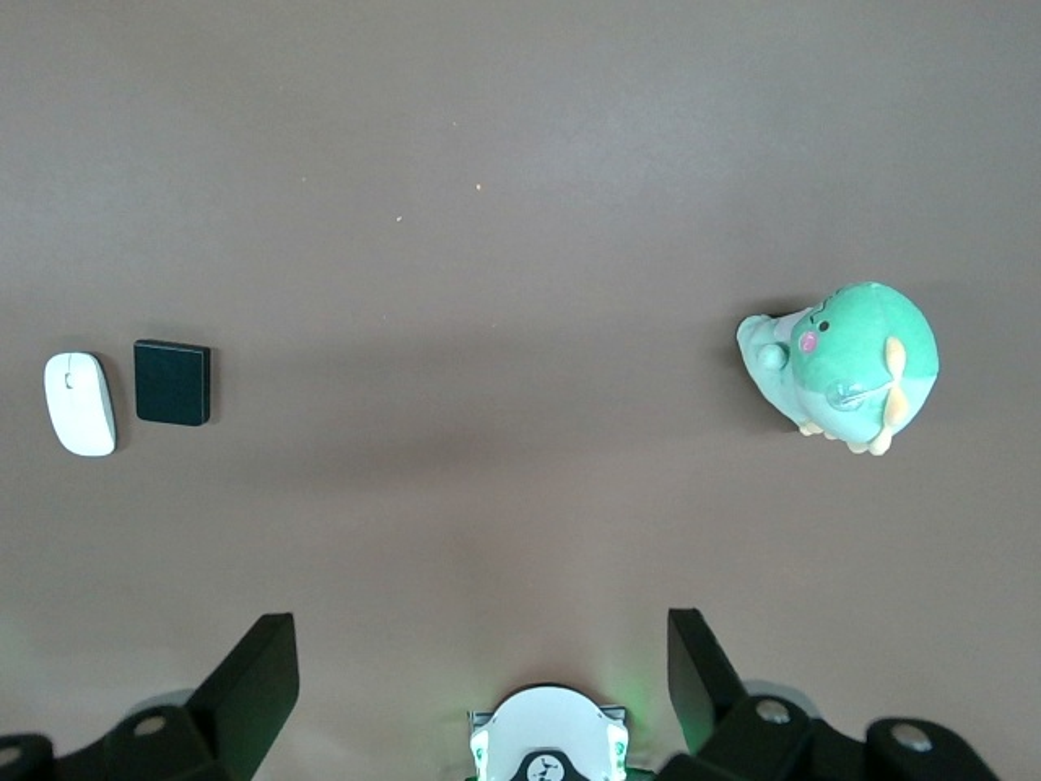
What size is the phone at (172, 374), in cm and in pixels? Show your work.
True size: about 8.4 cm
Endpoints: (172, 344), (172, 423)
Size in pixels = 423 - 344 = 79 px
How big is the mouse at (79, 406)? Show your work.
True size: about 11.1 cm
Endpoints: (69, 353), (89, 455)
Size in pixels = sqrt((89 - 69)^2 + (455 - 353)^2) = 104 px
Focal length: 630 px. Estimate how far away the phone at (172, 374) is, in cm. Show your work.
Distance = focal length * true size / size in pixels = 630 * 8.4 / 79 = 67.0 cm
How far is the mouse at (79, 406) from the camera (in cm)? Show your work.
Distance = focal length * true size / size in pixels = 630 * 11.1 / 104 = 67.2 cm
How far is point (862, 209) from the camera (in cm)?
59.4
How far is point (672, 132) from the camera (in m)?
0.582
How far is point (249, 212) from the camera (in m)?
0.612
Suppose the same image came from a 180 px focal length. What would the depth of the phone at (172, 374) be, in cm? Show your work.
Distance = focal length * true size / size in pixels = 180 * 8.4 / 79 = 19.1 cm
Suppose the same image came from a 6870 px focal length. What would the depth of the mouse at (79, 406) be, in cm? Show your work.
Distance = focal length * true size / size in pixels = 6870 * 11.1 / 104 = 733.2 cm
